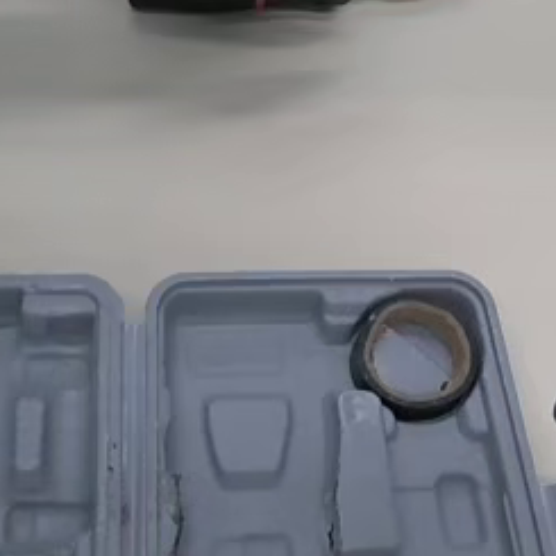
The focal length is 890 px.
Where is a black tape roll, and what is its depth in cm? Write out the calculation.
Pixel: (402, 312)
Edge pixels: (364, 318), (466, 398)
Size in the image = sqrt((466 - 364)^2 + (398 - 318)^2) = 130 px
Real size: about 4.3 cm
Distance from the camera = focal length * real size / size in the image = 890 * 4.3 / 130 = 29.4 cm
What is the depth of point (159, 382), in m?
0.297
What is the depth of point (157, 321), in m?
0.303
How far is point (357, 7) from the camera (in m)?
0.407
